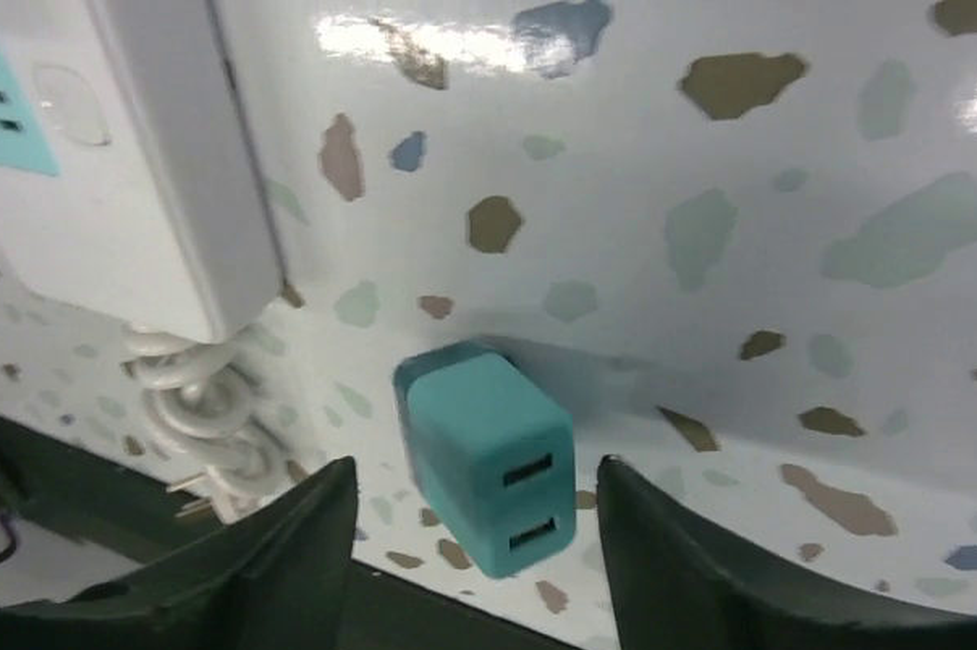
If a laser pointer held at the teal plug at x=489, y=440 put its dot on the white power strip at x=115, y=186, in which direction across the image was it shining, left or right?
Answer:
Left
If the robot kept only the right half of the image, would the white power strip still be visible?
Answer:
No
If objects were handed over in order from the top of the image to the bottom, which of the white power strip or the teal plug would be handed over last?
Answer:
The teal plug
